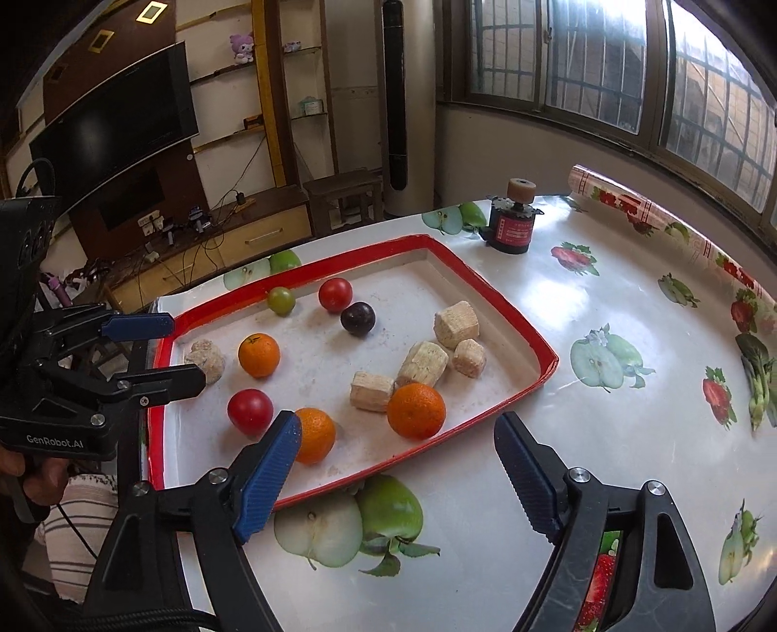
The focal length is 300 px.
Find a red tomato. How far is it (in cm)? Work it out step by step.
Location: (335, 295)
Endpoints: (323, 306), (348, 282)
Apparent size = √((348 - 323)² + (306 - 282)²) = 35 px
Actual size ≈ 3.2 cm
Depth = focal length × actual size / apparent size = 300 × 3.2 / 35 = 27.4 cm
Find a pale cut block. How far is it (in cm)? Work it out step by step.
Location: (457, 321)
Endpoints: (435, 335), (476, 316)
Apparent size = √((476 - 435)² + (335 - 316)²) = 45 px
Actual size ≈ 3.6 cm
Depth = focal length × actual size / apparent size = 300 × 3.6 / 45 = 24.0 cm
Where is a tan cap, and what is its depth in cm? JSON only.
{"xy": [519, 189], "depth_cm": 29.3}
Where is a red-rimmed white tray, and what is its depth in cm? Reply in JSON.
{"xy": [408, 277], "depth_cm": 31.0}
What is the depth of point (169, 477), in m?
0.154
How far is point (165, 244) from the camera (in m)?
1.357
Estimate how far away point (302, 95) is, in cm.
139.8
